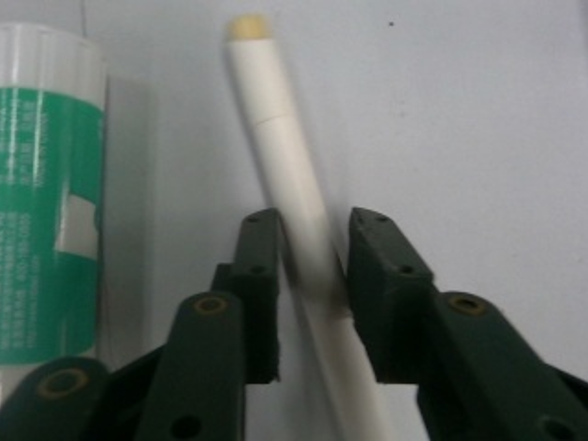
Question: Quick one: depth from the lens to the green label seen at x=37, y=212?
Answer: 8.0 centimetres.

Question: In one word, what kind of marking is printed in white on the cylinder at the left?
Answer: Text

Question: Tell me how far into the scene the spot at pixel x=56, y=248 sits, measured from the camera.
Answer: 8.2 centimetres.

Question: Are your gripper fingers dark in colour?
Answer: Yes, they're dark.

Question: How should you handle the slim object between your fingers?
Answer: Grip it gently but firmly around its middle so it doesn't slip or roll.

